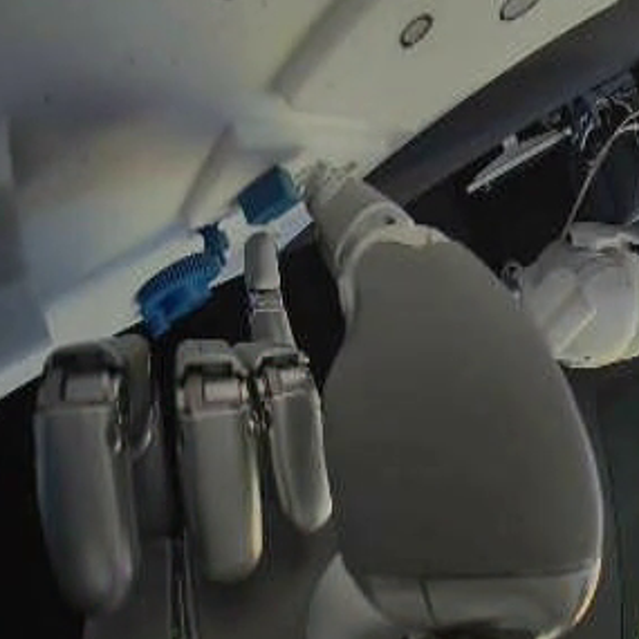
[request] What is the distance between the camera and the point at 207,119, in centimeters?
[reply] 8.3 cm
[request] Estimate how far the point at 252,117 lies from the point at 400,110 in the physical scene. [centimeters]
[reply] 8.1 cm
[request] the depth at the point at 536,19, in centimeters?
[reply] 9.1 cm
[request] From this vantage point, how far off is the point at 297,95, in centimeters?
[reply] 8.4 cm
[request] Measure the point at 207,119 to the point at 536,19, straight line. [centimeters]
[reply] 15.0 cm
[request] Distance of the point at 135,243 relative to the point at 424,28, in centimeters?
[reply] 13.6 cm
